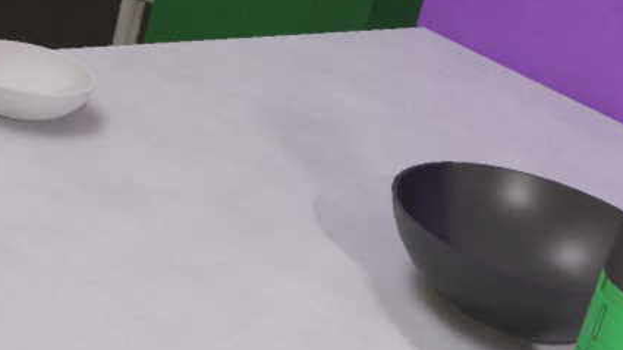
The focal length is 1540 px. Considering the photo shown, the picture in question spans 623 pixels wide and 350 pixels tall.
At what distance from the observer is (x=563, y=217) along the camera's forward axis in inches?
39.03

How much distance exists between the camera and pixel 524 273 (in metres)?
0.97

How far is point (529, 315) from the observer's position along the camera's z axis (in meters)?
0.85

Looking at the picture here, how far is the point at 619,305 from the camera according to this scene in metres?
0.69
